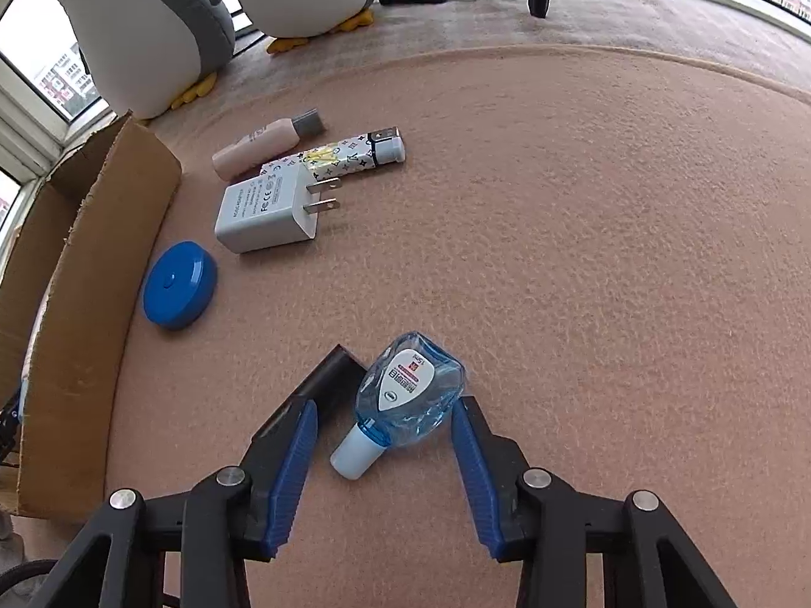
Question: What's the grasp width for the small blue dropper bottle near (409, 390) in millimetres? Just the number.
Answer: 27

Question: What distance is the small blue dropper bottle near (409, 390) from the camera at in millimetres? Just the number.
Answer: 114

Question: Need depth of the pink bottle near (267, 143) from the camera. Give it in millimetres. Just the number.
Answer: 198

